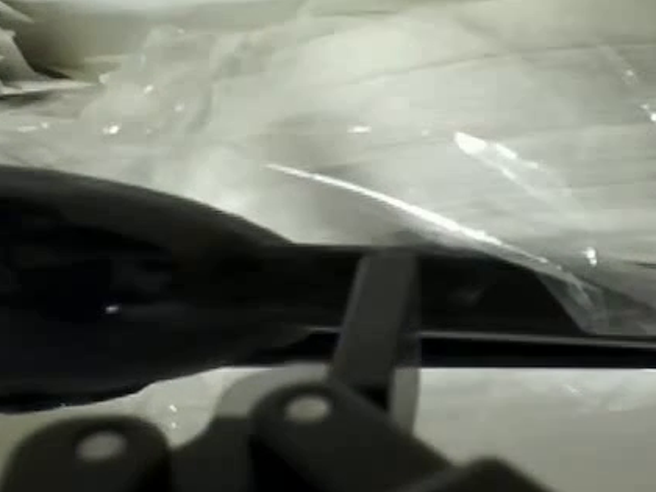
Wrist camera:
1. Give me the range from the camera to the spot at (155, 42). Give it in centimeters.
26.5
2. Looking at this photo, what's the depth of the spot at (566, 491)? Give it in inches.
16.7
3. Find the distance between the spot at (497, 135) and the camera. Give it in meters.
0.220
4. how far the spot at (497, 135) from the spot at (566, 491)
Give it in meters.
0.239
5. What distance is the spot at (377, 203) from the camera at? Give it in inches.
8.8
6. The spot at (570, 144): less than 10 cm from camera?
No
